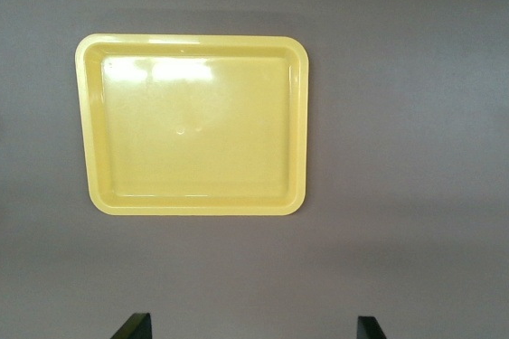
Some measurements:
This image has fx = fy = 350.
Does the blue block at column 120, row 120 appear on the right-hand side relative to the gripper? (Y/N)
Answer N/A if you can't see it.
N/A
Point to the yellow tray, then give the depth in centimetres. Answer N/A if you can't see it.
column 193, row 126, 55 cm
